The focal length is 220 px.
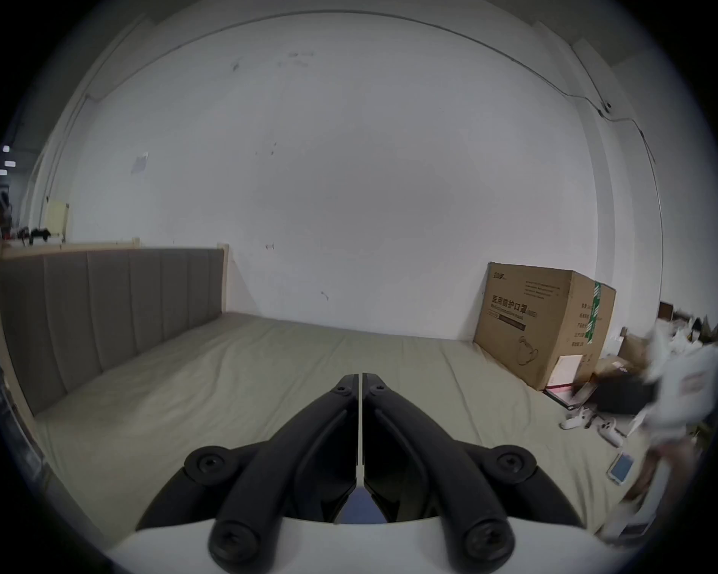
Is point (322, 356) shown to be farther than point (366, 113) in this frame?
No

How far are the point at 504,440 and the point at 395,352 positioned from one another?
0.581m

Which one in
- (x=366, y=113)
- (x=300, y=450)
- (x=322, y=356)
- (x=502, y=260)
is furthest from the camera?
(x=502, y=260)

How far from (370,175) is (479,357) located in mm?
1099

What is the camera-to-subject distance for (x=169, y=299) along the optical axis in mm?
617

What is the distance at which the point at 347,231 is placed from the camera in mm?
1088

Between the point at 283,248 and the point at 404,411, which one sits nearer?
the point at 404,411

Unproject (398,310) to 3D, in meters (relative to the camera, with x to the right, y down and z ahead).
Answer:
(0.214, 0.126, 1.158)

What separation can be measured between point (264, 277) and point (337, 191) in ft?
1.983

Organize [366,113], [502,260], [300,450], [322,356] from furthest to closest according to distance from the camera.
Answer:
1. [502,260]
2. [366,113]
3. [322,356]
4. [300,450]

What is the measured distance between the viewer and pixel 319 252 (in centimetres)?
109.6

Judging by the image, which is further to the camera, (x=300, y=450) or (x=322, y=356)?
(x=322, y=356)

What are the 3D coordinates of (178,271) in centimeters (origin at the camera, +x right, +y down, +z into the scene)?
(-71.5, -6.2, 66.0)

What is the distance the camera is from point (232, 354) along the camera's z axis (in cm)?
64.6

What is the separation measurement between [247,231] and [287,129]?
638 millimetres

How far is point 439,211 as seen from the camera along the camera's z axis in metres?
1.093

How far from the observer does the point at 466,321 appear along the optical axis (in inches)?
46.86

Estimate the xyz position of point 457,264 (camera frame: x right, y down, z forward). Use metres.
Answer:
(0.560, -0.129, 1.139)

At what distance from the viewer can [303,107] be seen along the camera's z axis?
38.10 inches

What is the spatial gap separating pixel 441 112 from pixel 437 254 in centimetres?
93.7

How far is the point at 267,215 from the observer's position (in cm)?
105.3

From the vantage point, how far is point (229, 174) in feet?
3.290

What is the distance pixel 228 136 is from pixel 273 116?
306mm
